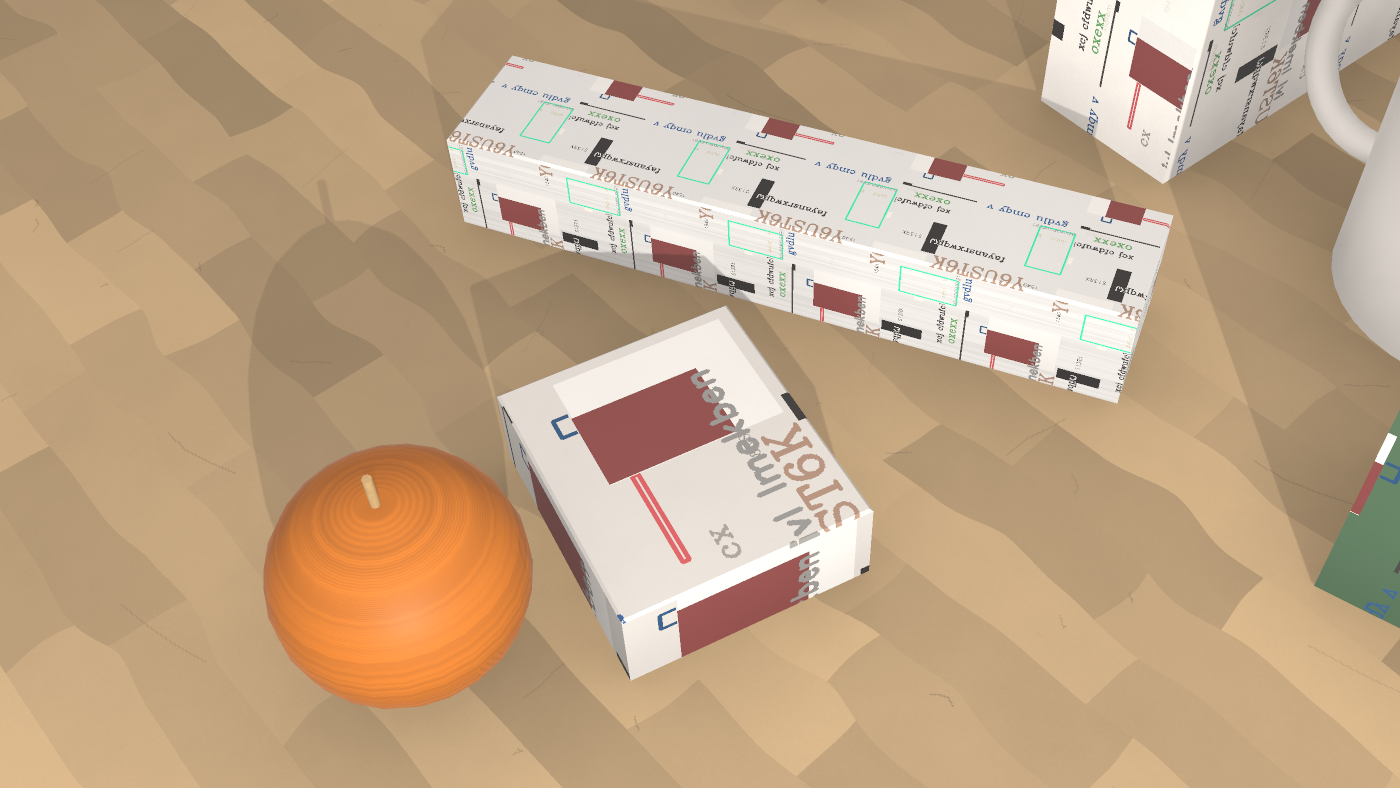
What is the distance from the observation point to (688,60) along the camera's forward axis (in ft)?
1.862

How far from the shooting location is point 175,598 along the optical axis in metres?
0.426

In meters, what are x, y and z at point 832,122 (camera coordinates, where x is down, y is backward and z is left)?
(-0.095, -0.542, -0.047)

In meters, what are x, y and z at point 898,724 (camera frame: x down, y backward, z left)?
(0.084, -0.393, -0.051)

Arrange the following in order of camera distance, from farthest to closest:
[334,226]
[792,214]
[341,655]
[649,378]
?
[334,226], [792,214], [649,378], [341,655]

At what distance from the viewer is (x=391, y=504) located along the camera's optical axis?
1.205 feet

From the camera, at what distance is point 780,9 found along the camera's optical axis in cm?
58.5

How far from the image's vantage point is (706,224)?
0.469 m

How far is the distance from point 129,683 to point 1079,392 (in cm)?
28.0

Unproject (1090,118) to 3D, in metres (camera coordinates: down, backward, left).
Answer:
(-0.094, -0.527, -0.133)

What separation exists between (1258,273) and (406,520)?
28.3cm

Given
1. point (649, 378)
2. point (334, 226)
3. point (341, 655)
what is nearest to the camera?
point (341, 655)

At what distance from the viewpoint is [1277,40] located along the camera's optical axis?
502mm

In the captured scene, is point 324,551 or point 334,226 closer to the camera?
point 324,551

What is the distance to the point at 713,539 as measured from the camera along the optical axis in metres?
0.396

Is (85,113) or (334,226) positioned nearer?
(334,226)

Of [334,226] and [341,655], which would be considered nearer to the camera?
[341,655]

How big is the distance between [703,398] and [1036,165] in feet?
0.555

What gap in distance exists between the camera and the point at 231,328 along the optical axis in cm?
49.1

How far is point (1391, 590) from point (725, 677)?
0.173 m

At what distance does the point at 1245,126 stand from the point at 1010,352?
0.463 ft

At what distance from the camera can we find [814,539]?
396 mm

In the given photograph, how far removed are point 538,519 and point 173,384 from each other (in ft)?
0.423
